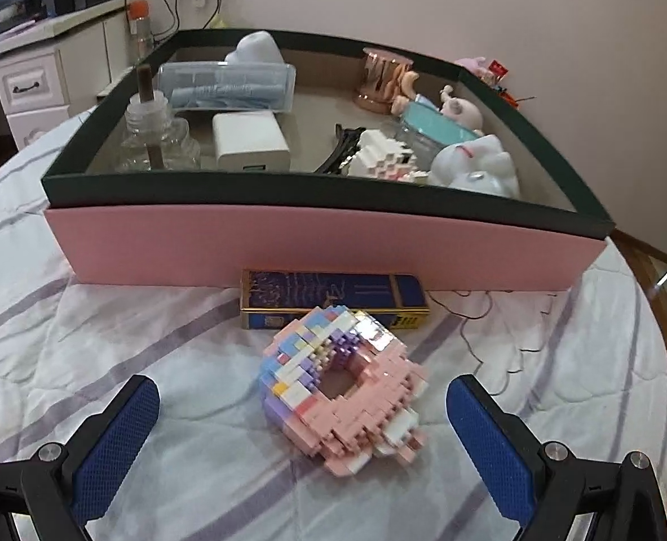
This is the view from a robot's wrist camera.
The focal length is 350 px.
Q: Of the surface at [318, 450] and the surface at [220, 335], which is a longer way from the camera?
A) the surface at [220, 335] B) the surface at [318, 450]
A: A)
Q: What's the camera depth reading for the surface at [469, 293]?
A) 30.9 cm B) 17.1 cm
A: B)
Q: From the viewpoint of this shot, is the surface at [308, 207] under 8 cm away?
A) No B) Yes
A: A)
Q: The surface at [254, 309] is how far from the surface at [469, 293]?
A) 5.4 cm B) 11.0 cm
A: B)
